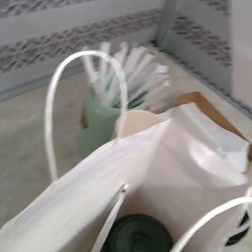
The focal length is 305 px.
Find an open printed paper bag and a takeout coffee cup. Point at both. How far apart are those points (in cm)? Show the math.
Open printed paper bag: pixel (189, 165), depth ~ 33.4 cm
Takeout coffee cup: pixel (137, 243), depth ~ 36.1 cm
Offset in the image plane ~ 11.5 cm
Depth offset = 36.1 - 33.4 = 2.7 cm
Total distance = sqrt(offset in the image plane**2 + depth offset**2) = sqrt(11.5**2 + 2.7**2) = 11.8 cm
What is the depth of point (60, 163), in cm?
56.2
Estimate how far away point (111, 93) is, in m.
0.551
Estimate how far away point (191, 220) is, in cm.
36.2
